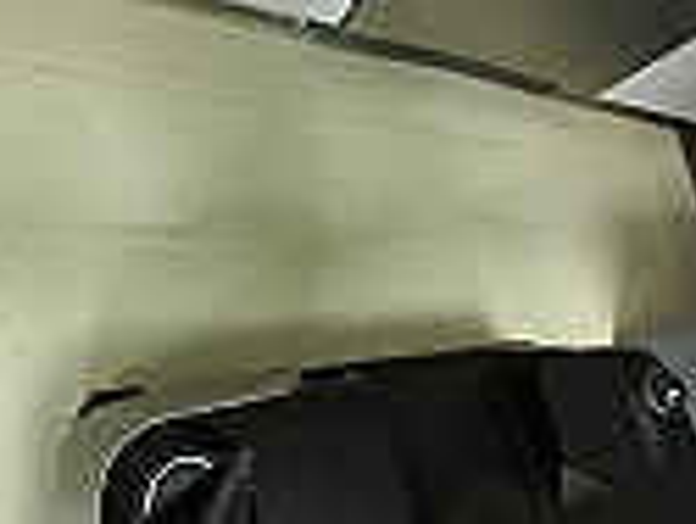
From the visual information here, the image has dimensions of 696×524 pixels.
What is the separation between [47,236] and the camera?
60.1cm

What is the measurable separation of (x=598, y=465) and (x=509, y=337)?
40.9 cm

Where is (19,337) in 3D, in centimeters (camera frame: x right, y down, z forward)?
(-37.3, 8.5, 55.7)

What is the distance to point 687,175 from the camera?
55.96 inches

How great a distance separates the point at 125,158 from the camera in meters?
0.672

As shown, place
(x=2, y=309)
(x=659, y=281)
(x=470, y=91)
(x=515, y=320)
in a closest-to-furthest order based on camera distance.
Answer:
(x=2, y=309)
(x=515, y=320)
(x=470, y=91)
(x=659, y=281)

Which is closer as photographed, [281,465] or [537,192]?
[281,465]

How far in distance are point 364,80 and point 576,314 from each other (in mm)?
617

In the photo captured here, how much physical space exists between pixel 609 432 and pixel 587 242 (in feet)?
2.175

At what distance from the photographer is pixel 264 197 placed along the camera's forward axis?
2.483 ft

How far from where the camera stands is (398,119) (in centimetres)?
93.6

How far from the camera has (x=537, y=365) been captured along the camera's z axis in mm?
536

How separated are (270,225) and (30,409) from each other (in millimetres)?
381

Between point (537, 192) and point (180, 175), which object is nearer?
point (180, 175)

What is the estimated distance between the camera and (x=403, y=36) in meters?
0.827

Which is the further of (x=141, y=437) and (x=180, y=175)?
(x=180, y=175)

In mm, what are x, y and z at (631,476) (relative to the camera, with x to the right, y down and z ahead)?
(293, 222, 539)

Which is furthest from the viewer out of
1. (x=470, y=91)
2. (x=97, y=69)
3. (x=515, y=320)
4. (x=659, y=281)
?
(x=659, y=281)

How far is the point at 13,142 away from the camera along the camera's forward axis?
611mm

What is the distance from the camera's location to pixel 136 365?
23.84 inches

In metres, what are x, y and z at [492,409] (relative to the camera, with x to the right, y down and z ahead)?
(0.151, 0.155, 0.540)

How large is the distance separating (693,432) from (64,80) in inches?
35.29

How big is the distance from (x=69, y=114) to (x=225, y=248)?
0.269m
